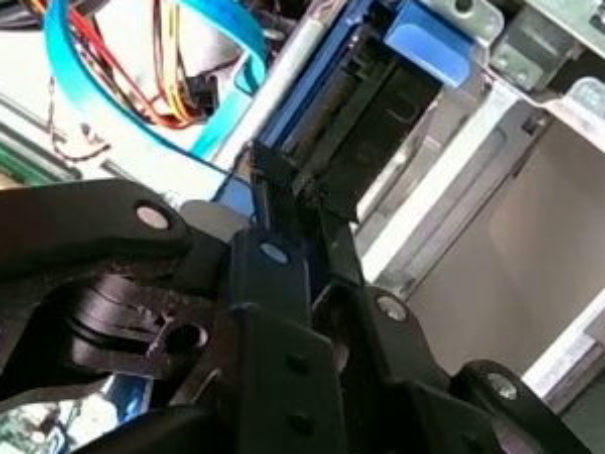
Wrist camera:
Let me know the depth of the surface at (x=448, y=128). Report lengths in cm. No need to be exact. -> Roughly 17 cm from the viewpoint.
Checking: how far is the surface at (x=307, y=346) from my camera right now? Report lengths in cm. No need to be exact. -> I'd estimate 10 cm.
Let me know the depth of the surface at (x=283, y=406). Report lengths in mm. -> 84 mm or so.
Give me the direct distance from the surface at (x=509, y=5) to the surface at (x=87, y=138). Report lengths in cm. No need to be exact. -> It's about 20 cm.
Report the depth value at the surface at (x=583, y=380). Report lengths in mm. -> Looks like 165 mm.
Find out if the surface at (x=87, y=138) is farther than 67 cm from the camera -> No
